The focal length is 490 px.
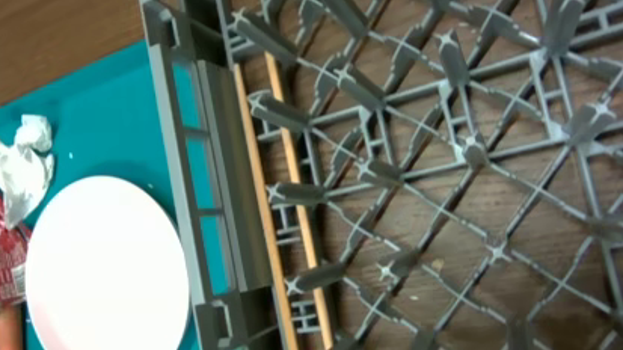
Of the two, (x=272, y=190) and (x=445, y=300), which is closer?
(x=272, y=190)

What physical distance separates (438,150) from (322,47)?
111 millimetres

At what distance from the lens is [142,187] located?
41.2 cm

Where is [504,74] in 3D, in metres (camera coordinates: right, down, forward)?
(0.116, -0.060, 0.315)

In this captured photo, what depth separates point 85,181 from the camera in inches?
16.37

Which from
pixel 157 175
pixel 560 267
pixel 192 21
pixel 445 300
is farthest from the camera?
pixel 157 175

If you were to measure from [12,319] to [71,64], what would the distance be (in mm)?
256

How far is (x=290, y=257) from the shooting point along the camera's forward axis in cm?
35.3

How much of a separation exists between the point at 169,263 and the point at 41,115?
7.47 inches

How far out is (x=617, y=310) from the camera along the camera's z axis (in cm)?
27.7

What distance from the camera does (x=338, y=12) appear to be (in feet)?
1.015

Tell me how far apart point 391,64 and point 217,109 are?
0.390 ft

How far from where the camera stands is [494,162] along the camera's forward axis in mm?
314

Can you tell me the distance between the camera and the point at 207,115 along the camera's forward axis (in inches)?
13.01

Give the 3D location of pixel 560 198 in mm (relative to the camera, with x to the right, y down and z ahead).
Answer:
(142, 14, 297)

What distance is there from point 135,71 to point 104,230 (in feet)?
0.470

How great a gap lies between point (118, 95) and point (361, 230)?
0.829 ft

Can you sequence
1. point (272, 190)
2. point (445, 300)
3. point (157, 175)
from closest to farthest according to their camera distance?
point (272, 190) < point (445, 300) < point (157, 175)

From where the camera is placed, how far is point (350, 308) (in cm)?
33.8

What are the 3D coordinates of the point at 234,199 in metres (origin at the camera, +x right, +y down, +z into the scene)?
(-0.052, 0.017, 0.327)

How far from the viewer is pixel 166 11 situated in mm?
312

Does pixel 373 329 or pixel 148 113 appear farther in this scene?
pixel 148 113

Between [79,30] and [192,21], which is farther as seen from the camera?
[79,30]
